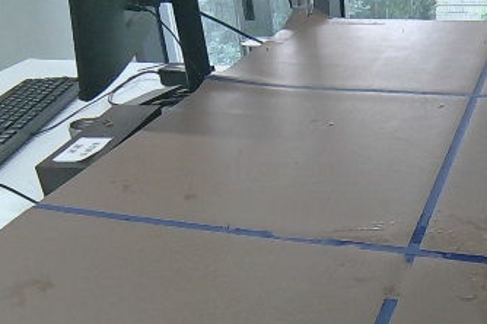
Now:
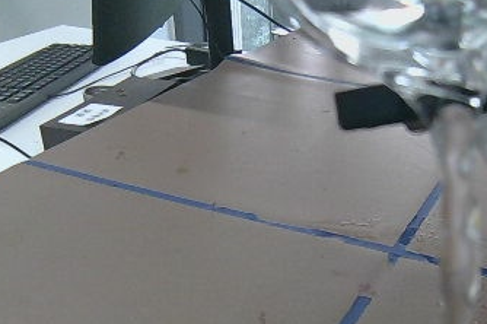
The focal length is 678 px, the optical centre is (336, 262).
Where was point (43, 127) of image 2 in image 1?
[39, 168]
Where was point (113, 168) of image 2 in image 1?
[122, 202]
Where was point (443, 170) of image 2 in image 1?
moved
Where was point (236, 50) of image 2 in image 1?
[212, 67]
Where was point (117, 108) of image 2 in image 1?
[107, 140]
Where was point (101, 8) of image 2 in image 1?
[81, 41]
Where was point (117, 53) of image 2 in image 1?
[102, 84]
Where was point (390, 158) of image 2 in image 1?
[385, 160]
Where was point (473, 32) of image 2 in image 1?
moved
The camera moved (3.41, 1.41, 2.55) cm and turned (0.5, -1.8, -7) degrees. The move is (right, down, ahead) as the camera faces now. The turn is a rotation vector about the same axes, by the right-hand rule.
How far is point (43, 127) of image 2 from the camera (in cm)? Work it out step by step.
Match in image 1: (39, 168)
Lens distortion: small
Without the rotation = (39, 168) rotated by (-0.5, 1.8, 7) degrees = (77, 141)
Shift in x = 77 − 43 = 34 px
Pixels from centre = 77 − 336 = -259 px
Depth = (focal length × move right − pixels from centre × move ahead) / shift = (678 × 3.41 − (-259) × 2.55) / 34 = (2311.98 − (-660.45)) / 34 = 2972.43 / 34 = 87.4 cm
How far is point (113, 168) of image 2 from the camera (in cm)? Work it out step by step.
Match in image 1: (122, 202)
Lens distortion: small
Without the rotation = (122, 202) rotated by (-0.5, 1.8, 7) degrees = (154, 184)
Shift in x = 154 − 113 = 41 px
Pixels from centre = 154 − 336 = -182 px
Depth = (focal length × move right − pixels from centre × move ahead) / shift = (678 × 3.41 − (-182) × 2.55) / 41 = (2311.98 − (-464.1)) / 41 = 2776.08 / 41 = 67.7 cm
